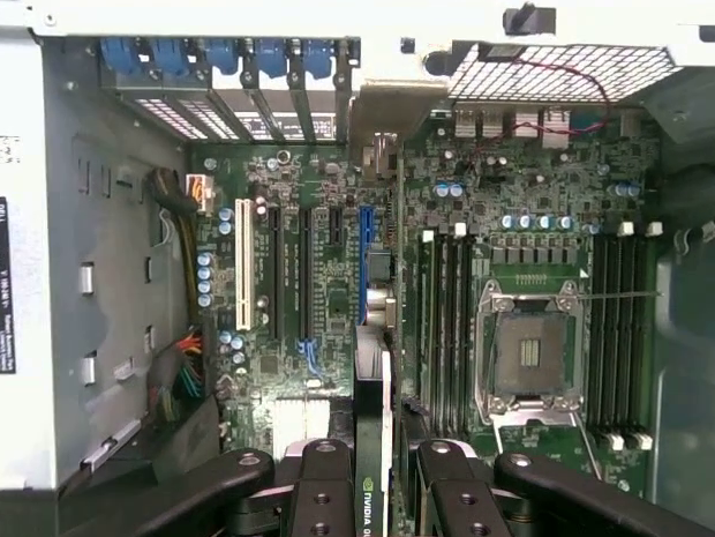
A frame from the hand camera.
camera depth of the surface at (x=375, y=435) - 5.0 inches
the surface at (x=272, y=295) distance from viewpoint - 12.1 inches
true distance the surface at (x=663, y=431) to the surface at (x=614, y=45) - 10.9 inches
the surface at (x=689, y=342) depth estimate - 11.6 inches
